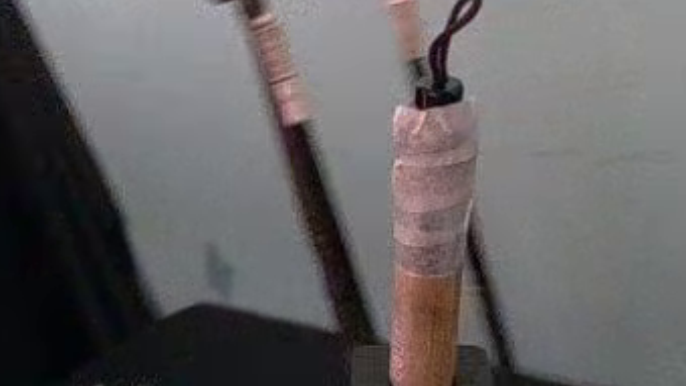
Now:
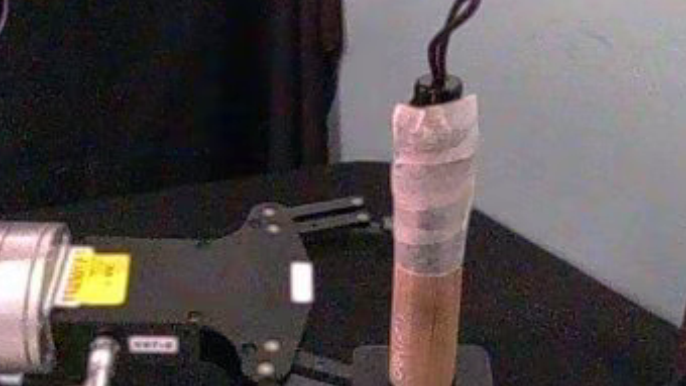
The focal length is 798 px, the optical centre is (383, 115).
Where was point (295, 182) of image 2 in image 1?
[115, 360]
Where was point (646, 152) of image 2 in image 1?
[361, 231]
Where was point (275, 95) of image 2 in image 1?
[77, 286]
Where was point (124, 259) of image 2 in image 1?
out of view
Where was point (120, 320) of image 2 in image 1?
out of view
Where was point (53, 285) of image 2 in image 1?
out of view
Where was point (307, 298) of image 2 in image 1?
out of view
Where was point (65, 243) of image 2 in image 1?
out of view
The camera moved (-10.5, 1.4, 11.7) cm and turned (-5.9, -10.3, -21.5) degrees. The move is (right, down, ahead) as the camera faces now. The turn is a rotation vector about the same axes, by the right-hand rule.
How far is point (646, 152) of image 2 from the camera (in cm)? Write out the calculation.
Match in image 1: (361, 231)
Lens distortion: small
Corrected for the turn = (361, 231) rotated by (5.9, 10.3, 21.5) degrees = (476, 161)
Disparity in x = 476 - 646 = -170 px
Pixels from centre = 476 - 383 = 93 px
Depth = (focal length * move right - pixels from centre * move ahead) / disparity = (798 * (-10.5) - 93 * 11.7) / (-170) = (-8379 - 1088.1) / (-170) = -9467.1 / (-170) = 55.7 cm
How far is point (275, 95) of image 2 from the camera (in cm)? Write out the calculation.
Match in image 1: (77, 286)
Lens distortion: small
Corrected for the turn = (77, 286) rotated by (5.9, 10.3, 21.5) degrees = (208, 107)
Disparity in x = 208 - 275 = -67 px
Pixels from centre = 208 - 383 = -175 px
Depth = (focal length * move right - pixels from centre * move ahead) / disparity = (798 * (-10.5) - (-175) * 11.7) / (-67) = (-8379 - (-2047.5)) / (-67) = -6331.5 / (-67) = 94.5 cm
